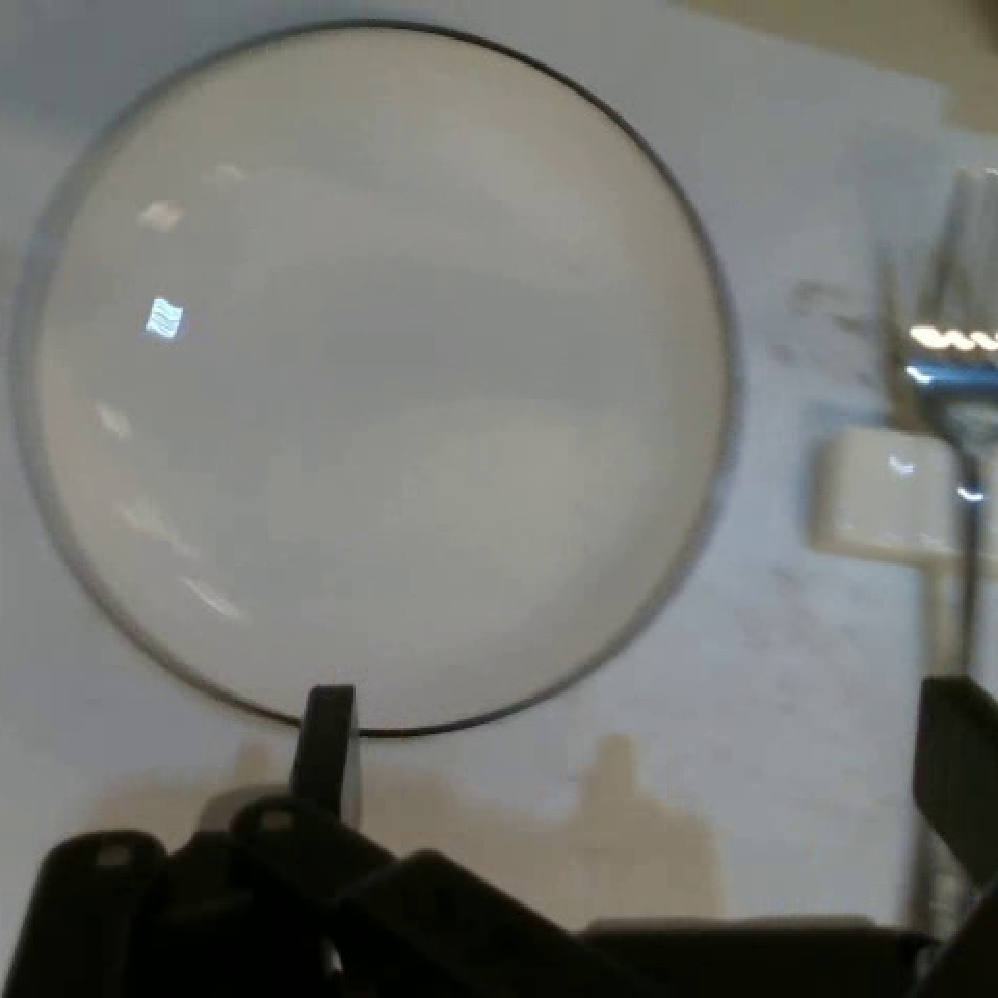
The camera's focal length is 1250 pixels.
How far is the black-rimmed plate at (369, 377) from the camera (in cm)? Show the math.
True span ~ 19.6 cm
Opposite edges: (17, 315), (730, 440)
Span in pixels = sqrt((730 - 17)**2 + (440 - 315)**2) = 724 px
Distance from the camera = focal length * true span / span in pixels = 1250 * 19.6 / 724 = 33.8 cm
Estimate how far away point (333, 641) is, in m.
0.337
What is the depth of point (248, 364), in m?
0.346
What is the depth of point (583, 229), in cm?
34.5
